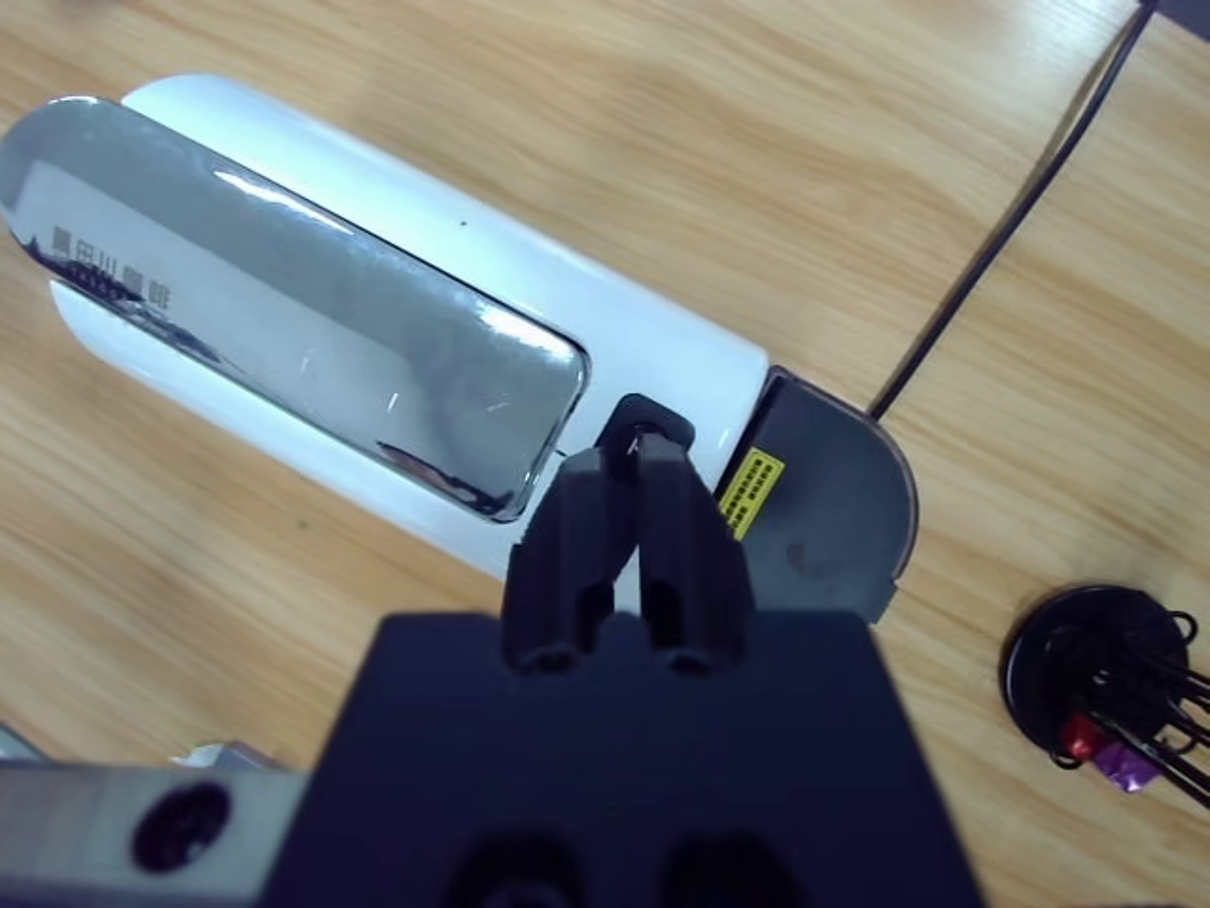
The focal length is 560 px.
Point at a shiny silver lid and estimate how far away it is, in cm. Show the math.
Location: (413, 367)
Endpoints: (234, 379), (323, 210)
Apparent span = √((323 − 234)² + (379 − 210)²) = 191 px
Physical span ≈ 5.0 cm
Distance = focal length × physical span ÷ apparent span = 560 × 5.0 ÷ 191 = 14.7 cm
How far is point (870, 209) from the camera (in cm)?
33.2
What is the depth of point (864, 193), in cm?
33.2
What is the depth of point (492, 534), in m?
0.148
